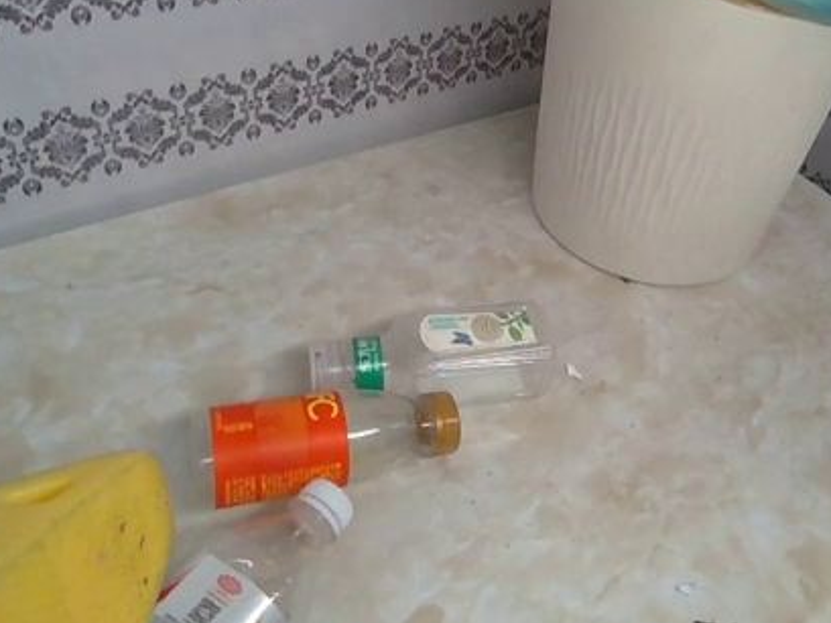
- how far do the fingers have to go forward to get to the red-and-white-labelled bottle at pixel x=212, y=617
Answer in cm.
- 17.8 centimetres along the approach axis.
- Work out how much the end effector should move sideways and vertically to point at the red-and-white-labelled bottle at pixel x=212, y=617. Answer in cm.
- Correction is 14.2 centimetres left and 26.3 centimetres down.
